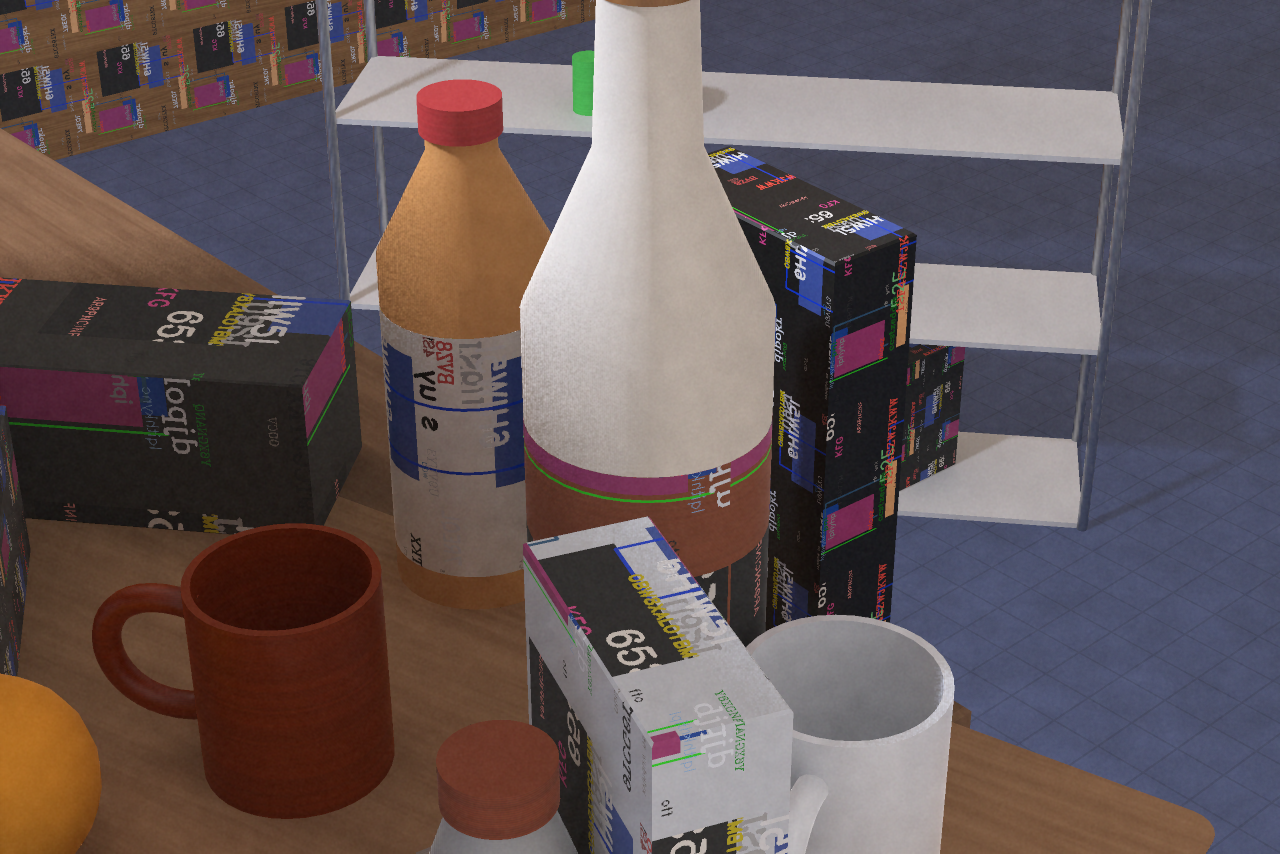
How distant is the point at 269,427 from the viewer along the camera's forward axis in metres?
0.850

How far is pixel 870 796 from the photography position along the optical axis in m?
0.635

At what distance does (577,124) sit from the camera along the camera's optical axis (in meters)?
2.232

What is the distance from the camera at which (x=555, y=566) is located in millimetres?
564

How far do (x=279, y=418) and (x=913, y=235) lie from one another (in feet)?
0.929

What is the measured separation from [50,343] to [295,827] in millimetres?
249

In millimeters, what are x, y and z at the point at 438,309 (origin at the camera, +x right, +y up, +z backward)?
(-71, 41, -770)

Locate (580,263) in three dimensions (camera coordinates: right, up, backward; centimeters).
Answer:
(-1.7, 4.6, -61.7)

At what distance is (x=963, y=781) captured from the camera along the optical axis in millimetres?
746

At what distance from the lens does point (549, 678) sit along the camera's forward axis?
575 mm

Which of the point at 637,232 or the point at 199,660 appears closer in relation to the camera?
the point at 637,232

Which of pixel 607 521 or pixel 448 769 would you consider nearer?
pixel 448 769

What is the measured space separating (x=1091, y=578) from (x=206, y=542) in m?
1.561

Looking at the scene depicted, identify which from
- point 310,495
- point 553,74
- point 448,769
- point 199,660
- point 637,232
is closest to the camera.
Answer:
point 448,769

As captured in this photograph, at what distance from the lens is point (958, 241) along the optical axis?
299.3 cm

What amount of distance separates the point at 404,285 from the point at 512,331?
0.137 ft

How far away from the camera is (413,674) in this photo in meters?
0.799
